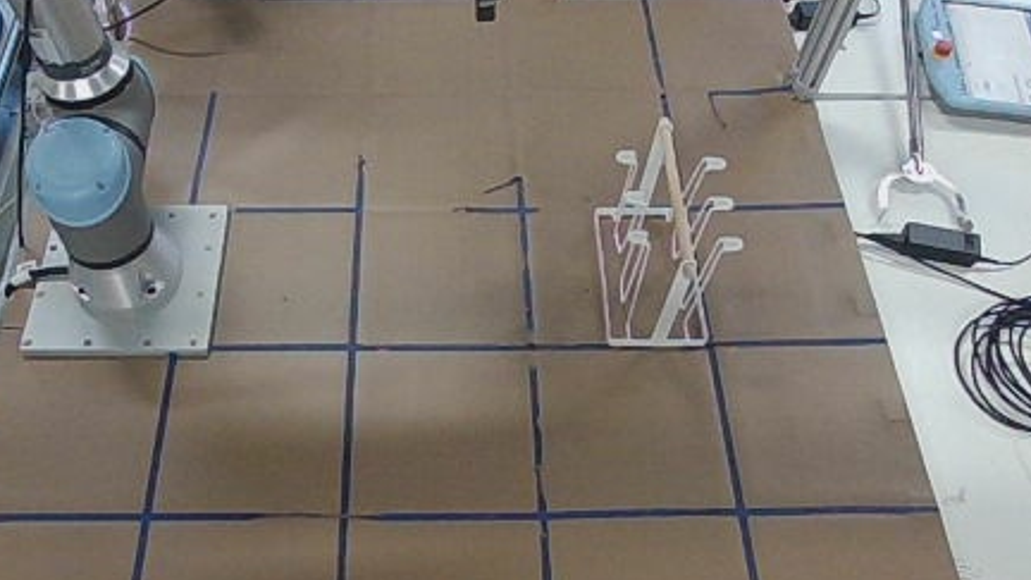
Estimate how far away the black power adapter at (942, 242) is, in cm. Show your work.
Real size ≈ 11.7 cm
Opposite edges: (902, 238), (983, 247)
Size in pixels = sqrt((983 - 902)^2 + (247 - 238)^2) = 81 px
Focal length ≈ 880 px
Depth = focal length * real size / size in pixels = 880 * 11.7 / 81 = 127.1 cm
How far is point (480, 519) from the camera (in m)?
1.058
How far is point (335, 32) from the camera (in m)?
1.502
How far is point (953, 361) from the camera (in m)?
1.251
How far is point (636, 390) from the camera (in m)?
1.146
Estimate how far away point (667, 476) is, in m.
1.087
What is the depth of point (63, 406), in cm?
114.3
